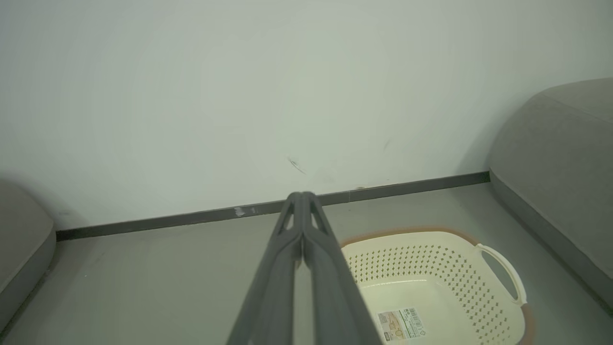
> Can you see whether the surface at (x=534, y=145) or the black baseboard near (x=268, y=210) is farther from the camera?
black baseboard near (x=268, y=210)
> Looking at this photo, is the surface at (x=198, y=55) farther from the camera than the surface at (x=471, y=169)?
No.
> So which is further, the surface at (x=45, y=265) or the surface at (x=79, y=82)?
surface at (x=45, y=265)
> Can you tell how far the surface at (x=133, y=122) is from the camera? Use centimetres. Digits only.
54.0
